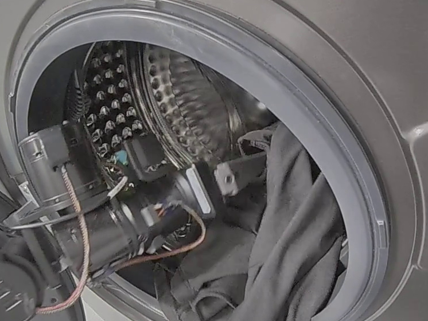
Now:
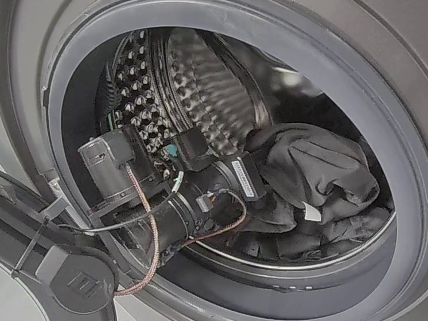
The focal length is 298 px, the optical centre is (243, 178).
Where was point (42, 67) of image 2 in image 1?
[9, 73]
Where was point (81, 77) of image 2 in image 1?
[46, 84]
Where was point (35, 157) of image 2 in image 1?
[6, 160]
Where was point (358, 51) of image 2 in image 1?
[302, 69]
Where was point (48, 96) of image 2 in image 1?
[15, 102]
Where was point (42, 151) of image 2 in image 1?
[12, 154]
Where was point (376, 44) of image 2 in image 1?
[320, 61]
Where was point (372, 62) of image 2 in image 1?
[316, 79]
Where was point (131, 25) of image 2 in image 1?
[88, 37]
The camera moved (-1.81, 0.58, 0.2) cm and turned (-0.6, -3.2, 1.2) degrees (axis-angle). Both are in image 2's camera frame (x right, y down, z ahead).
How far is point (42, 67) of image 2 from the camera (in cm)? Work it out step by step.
Match in image 1: (9, 73)
Lens distortion: too large to triangulate
Depth: about 19.9 cm
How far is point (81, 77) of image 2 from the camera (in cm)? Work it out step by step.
Match in image 1: (46, 84)
Lens distortion: too large to triangulate
Depth: about 19.9 cm
